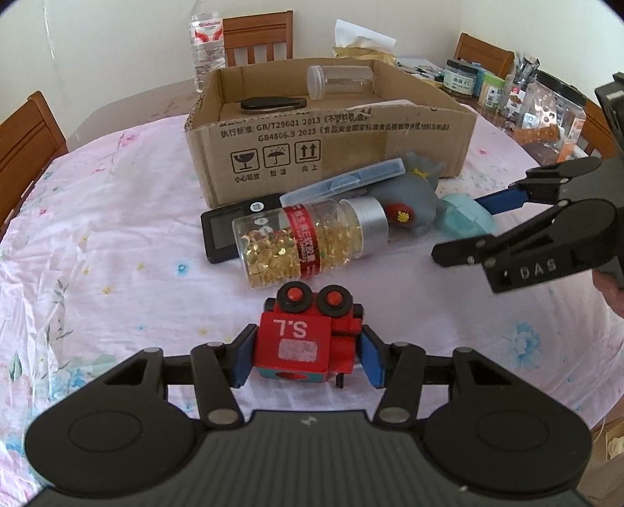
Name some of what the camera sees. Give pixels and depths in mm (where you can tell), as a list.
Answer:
- clear flat case (343,179)
- capsule bottle (308,242): 159 mm
- clear jar (339,80)
- water bottle (207,43)
- red toy train (308,335): 128 mm
- open cardboard box (332,156): 218 mm

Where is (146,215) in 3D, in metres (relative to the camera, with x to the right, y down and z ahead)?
(-0.145, -0.042, 0.228)

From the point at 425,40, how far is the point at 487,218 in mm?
1497

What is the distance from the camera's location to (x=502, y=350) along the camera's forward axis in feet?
0.501

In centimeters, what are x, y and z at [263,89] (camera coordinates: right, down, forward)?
(-6.7, -25.2, 36.9)

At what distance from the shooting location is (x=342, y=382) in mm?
141

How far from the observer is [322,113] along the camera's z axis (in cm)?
18.8

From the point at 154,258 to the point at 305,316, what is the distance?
135mm

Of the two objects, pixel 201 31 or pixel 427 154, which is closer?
pixel 427 154

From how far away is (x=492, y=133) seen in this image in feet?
1.193

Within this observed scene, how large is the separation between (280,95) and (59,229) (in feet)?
1.133

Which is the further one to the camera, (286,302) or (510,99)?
(510,99)

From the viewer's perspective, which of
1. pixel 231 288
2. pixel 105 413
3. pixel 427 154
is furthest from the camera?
pixel 427 154

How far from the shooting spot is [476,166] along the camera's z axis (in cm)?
28.5

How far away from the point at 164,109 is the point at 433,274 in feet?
1.644

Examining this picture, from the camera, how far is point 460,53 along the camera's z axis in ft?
3.504

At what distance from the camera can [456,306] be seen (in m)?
0.175

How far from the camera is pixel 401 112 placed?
19.7 centimetres
